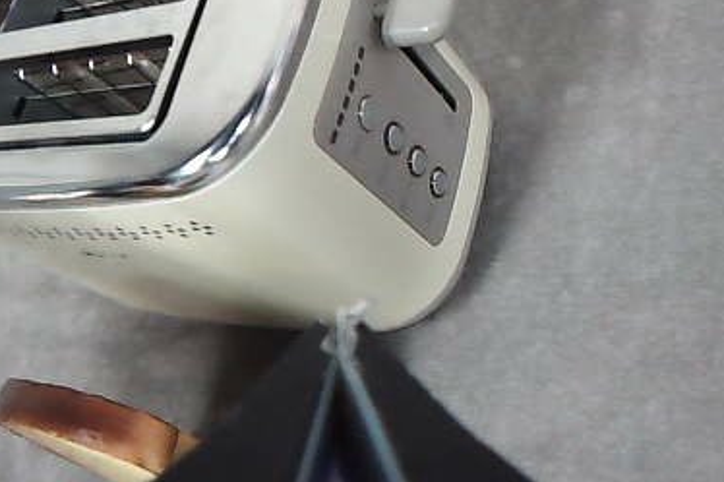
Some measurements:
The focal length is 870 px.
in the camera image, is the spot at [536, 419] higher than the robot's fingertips No.
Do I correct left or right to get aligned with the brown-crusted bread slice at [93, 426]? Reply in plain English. To grasp the brown-crusted bread slice at [93, 426], the jaws have to slide left.
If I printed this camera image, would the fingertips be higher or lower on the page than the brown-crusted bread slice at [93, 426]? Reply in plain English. In the camera image, the fingertips appear higher than the brown-crusted bread slice at [93, 426].
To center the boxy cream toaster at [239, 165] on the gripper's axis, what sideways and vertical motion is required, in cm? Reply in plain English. The sideways and vertical offset from the gripper's axis to the boxy cream toaster at [239, 165] is 3.8 centimeters left and 3.5 centimeters down.
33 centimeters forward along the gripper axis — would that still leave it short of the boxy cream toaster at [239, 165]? no
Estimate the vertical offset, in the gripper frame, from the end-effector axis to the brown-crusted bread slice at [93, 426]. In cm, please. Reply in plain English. Seen from the wrist camera, the brown-crusted bread slice at [93, 426] sits off the gripper axis vertically, at 14.5 centimeters down.
